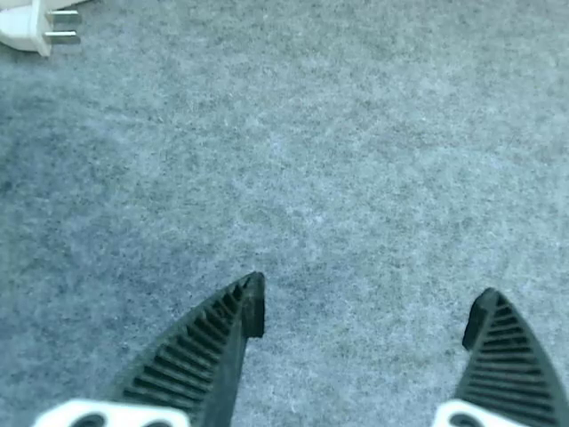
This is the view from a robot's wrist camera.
The point at [443, 140] sits 19.6 cm from the camera.
The point at [192, 196] lies at a distance from the point at [196, 170] of about 1.2 cm.
Out of the point at [117, 241] and the point at [300, 106], the one further from the camera is the point at [300, 106].
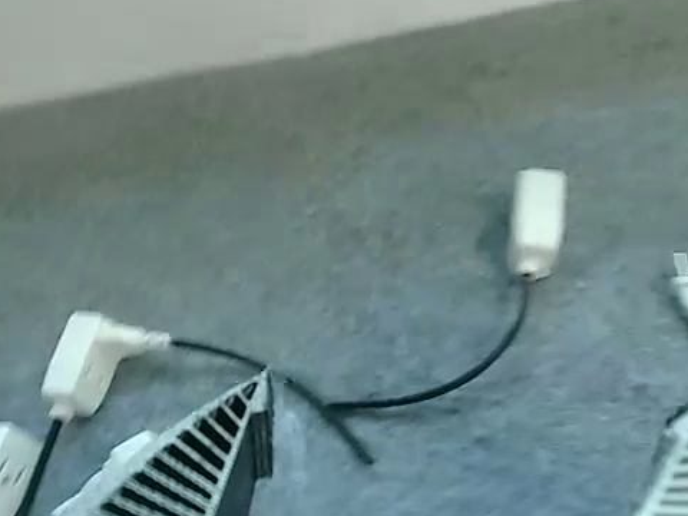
The point at [225, 6] sits 46.7 cm from the camera.
The point at [475, 453] lies at a distance from the point at [528, 202] of about 12.4 cm.
Out of the point at [192, 113] and the point at [370, 387], the one further from the camera is the point at [192, 113].
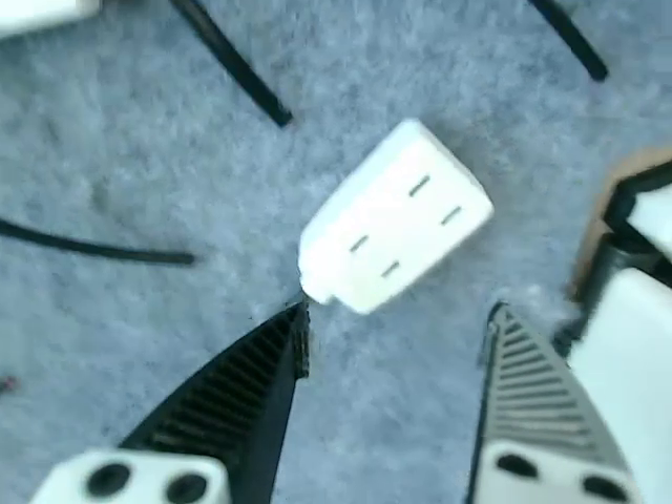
The point at [247, 299] sits 15.6 cm from the camera.
The point at [382, 146] lies at a distance from the point at [247, 299] of about 6.7 cm.
Out of the point at [432, 394] and the point at [382, 146], the one further from the camera is the point at [432, 394].
